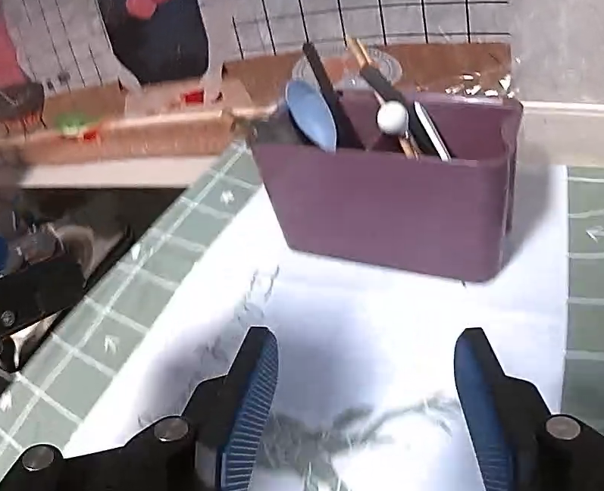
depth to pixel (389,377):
28 centimeters
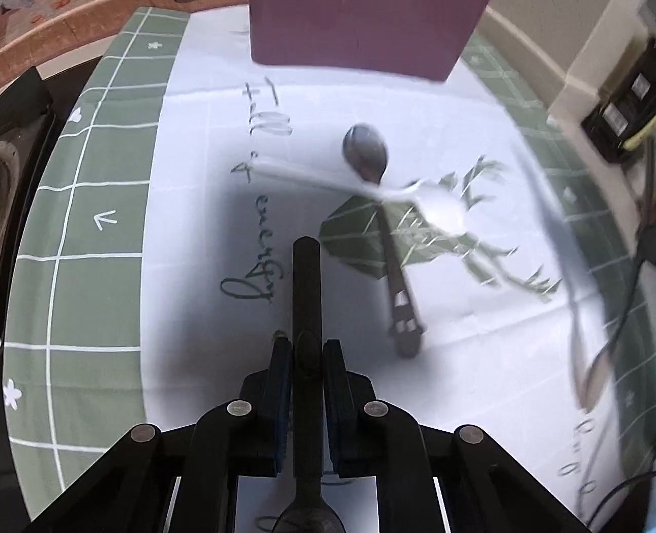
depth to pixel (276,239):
15 centimeters
